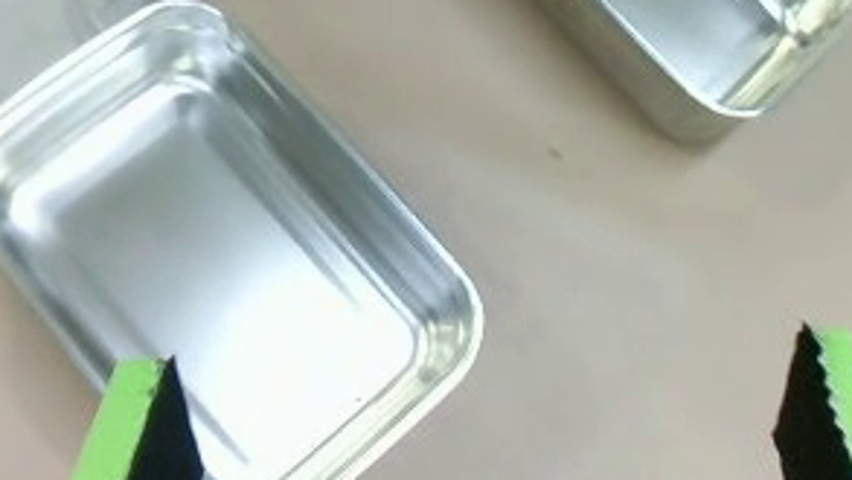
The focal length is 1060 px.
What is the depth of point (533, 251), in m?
0.453
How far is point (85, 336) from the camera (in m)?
0.391
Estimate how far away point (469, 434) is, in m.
0.417
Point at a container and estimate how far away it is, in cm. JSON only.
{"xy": [170, 205], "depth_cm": 43.0}
